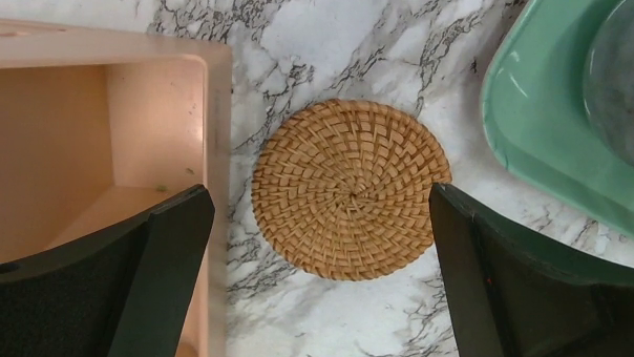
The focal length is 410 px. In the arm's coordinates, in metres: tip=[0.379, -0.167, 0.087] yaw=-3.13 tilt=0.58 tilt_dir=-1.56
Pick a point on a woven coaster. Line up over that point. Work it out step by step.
Woven coaster: at (346, 172)
Where the gripper would land: (324, 142)
Error right in the picture: about 0.011 m
Error up in the picture: about -0.017 m
Picture right, in the arm's axes = (cos(yaw), sin(yaw)) = (cos(-3.13), sin(-3.13)) = (-1.000, -0.012)
Picture up, in the arm's axes = (-sin(yaw), cos(yaw)) = (0.012, -1.000)
Move = error right * picture right + error up * picture up = 0.011 * (-1.000, -0.012) + (-0.017) * (0.012, -1.000) = (-0.011, 0.017) m
Goal = tip + move = (0.379, -0.167) + (-0.011, 0.017) = (0.368, -0.150) m
Length of the move = sqrt((-0.011)^2 + 0.017^2) = 0.02025 m
Lined up before the move (within 0.02 m)? 0.02025 >= 0.02, so no
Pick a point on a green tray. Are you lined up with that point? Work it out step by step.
Green tray: at (540, 135)
Where the gripper would land: (324, 142)
Error right in the picture: about 0.111 m
Error up in the picture: about 0.002 m
Picture right, in the arm's axes = (cos(yaw), sin(yaw)) = (cos(-3.13), sin(-3.13)) = (-1.000, -0.012)
Picture up, in the arm's axes = (-sin(yaw), cos(yaw)) = (0.012, -1.000)
Move = error right * picture right + error up * picture up = 0.111 * (-1.000, -0.012) + 0.002 * (0.012, -1.000) = (-0.111, -0.003) m
Goal = tip + move = (0.379, -0.167) + (-0.111, -0.003) = (0.268, -0.170) m
Length of the move = sqrt((-0.111)^2 + (-0.003)^2) = 0.111 m
Lined up (within 0.02 m)? 0.111 >= 0.02, so no
